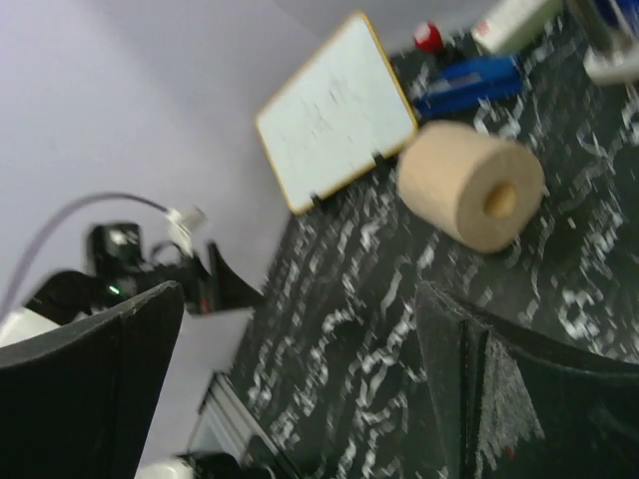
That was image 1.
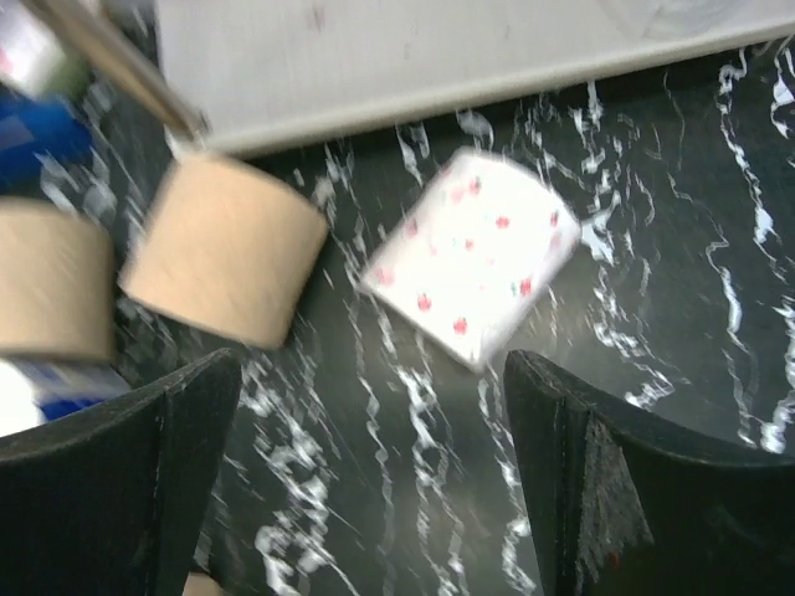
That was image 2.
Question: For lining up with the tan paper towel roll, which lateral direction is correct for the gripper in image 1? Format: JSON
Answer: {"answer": "right"}

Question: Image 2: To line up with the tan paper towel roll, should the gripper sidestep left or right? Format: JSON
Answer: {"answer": "left"}

